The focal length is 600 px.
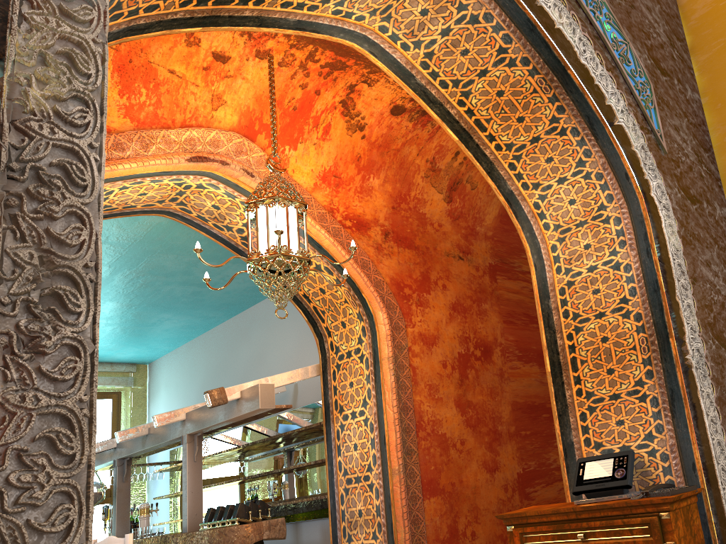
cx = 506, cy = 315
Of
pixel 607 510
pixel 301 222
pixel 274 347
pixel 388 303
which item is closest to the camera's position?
pixel 607 510

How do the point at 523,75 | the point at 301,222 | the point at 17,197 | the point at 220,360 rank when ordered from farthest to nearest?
the point at 220,360 > the point at 301,222 > the point at 523,75 > the point at 17,197

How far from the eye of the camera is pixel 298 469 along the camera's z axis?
26.3 ft

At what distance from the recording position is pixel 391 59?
434 cm

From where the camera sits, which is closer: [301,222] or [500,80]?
[500,80]

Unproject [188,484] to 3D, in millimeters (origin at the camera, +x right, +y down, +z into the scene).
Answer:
(-3648, 1955, 6956)

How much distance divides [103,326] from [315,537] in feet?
16.1

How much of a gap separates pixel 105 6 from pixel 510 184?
11.6ft

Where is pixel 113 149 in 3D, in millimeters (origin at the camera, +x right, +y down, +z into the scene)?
(-3148, -1310, 4779)

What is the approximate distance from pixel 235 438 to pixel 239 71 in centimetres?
591

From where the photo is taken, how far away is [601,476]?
433cm

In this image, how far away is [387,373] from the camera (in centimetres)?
632

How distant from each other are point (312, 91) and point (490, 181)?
2144 millimetres

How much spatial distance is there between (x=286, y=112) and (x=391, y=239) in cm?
177

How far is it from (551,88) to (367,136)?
2791mm

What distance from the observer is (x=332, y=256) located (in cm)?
630

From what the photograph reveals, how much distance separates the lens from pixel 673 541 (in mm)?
3737

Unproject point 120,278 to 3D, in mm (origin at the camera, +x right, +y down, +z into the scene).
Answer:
(-4932, -463, 7654)

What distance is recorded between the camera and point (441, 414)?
22.3ft

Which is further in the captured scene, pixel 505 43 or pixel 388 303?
pixel 388 303

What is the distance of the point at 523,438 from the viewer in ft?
25.6

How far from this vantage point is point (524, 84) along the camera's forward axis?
14.3 ft

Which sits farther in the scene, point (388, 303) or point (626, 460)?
point (388, 303)
